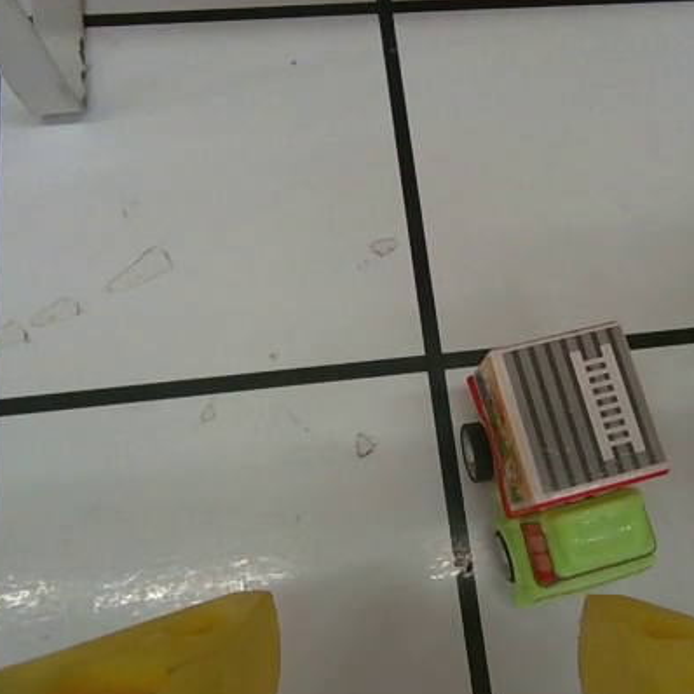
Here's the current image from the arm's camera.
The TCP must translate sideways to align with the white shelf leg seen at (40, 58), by 8.4 cm left.
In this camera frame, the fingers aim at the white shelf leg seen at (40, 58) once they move up.
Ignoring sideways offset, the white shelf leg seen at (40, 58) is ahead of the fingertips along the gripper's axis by 9.3 cm.
